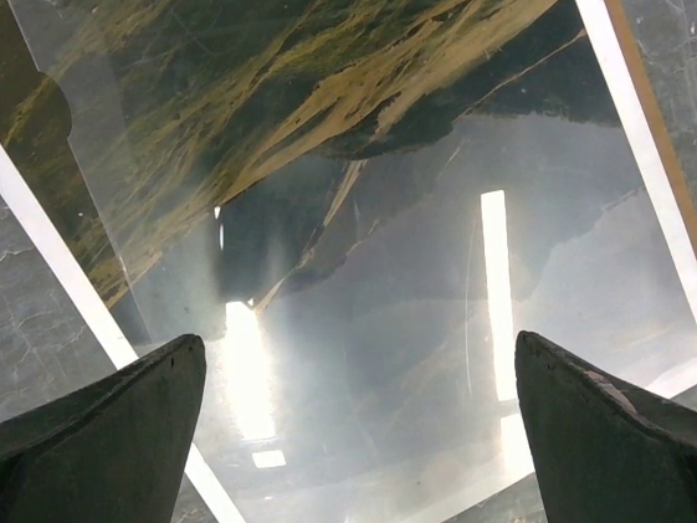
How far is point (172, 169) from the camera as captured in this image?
0.26 m

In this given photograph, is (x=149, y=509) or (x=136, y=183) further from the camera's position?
(x=136, y=183)

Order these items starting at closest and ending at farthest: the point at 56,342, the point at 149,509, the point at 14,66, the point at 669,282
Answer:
the point at 149,509 → the point at 14,66 → the point at 56,342 → the point at 669,282

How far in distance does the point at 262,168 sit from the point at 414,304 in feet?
0.34

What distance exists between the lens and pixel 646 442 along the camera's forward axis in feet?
0.25

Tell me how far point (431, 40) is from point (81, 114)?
169 mm

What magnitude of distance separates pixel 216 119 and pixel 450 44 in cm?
11.8

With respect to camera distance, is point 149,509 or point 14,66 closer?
point 149,509

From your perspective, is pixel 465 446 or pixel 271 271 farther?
pixel 465 446

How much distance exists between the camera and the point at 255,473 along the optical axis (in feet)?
0.94

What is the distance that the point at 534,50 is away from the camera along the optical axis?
0.874ft

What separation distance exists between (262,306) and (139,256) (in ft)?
0.21

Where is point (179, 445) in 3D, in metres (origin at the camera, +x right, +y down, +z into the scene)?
(-0.040, 0.044, 0.127)

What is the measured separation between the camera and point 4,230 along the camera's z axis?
10.17 inches

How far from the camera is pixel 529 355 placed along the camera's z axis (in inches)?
5.14

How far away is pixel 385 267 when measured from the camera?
275mm

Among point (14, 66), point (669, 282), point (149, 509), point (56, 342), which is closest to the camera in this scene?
point (149, 509)

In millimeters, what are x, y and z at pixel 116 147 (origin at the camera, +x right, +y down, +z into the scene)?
(-109, -54, 256)

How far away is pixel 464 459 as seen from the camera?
0.978 ft

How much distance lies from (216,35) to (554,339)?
0.761 feet

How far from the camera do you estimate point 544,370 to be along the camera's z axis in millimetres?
120

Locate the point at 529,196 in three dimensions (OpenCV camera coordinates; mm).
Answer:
(94, -34, 278)

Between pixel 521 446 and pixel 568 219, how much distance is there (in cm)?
13.1
